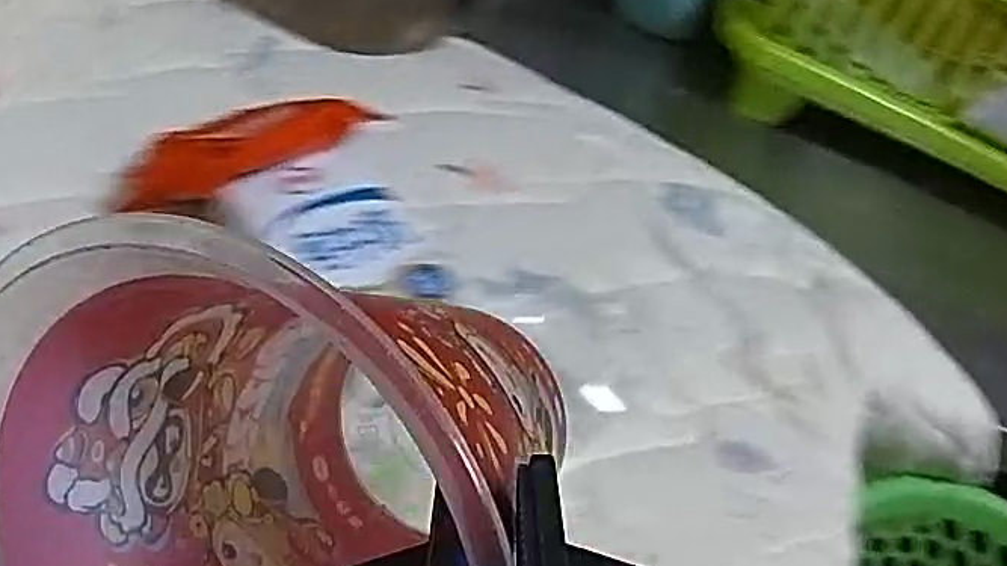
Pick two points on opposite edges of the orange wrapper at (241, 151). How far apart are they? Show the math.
Actual size: about 12.1 cm
Opposite edges: (115, 189), (378, 111)
Size in the image = sqrt((378 - 115)^2 + (189 - 111)^2) = 274 px
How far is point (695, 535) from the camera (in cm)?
34.7
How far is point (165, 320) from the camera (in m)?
0.159
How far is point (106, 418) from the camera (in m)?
0.157
